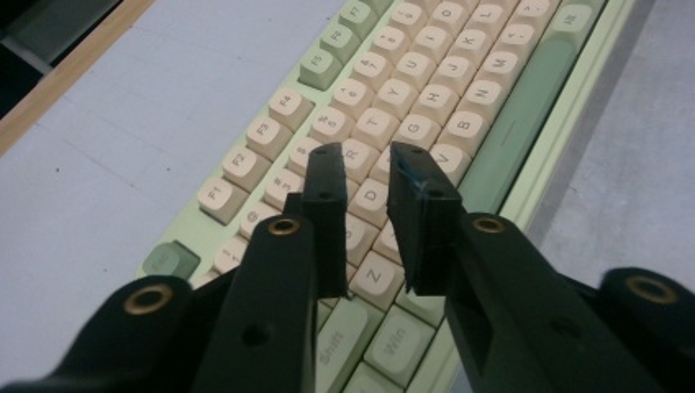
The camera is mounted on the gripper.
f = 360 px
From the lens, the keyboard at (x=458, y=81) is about 166 millimetres away.
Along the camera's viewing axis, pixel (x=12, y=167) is 283 millimetres out.
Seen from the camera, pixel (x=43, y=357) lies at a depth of 194 millimetres.
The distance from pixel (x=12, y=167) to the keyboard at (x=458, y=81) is 342 millimetres.
